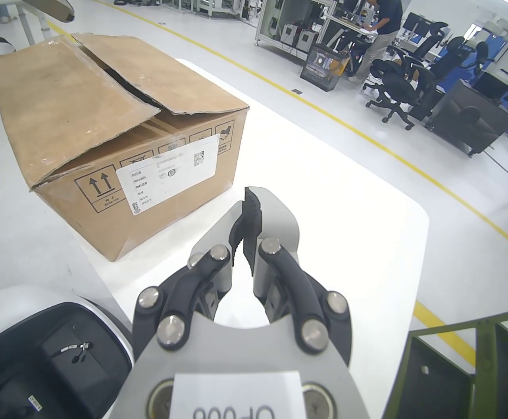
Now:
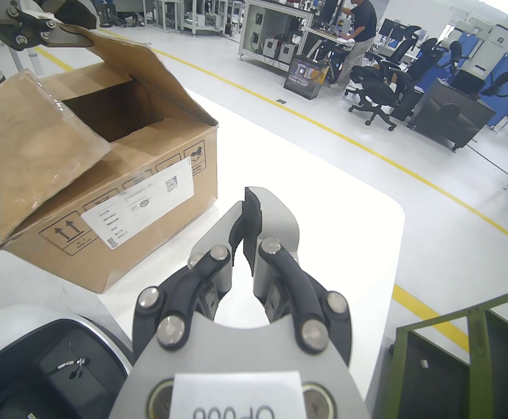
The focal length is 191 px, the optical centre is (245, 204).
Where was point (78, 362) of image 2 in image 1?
[82, 347]
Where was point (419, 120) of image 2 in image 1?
[437, 121]
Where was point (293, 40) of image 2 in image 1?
[314, 28]
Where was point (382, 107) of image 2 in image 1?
[401, 104]
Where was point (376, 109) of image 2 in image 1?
[394, 106]
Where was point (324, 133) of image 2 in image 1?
[339, 128]
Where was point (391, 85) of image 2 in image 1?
[412, 82]
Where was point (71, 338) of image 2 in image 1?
[75, 321]
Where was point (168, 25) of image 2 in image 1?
[183, 5]
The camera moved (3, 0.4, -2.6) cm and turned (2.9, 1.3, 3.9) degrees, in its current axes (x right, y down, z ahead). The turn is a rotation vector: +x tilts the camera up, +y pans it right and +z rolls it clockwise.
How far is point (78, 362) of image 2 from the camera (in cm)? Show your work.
In image 1: (82, 347)
Lens distortion: too large to triangulate
Depth ≈ 46.1 cm
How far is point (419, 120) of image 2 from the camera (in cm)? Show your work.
In image 1: (437, 121)
Lens distortion: too large to triangulate
Depth ≈ 255.5 cm
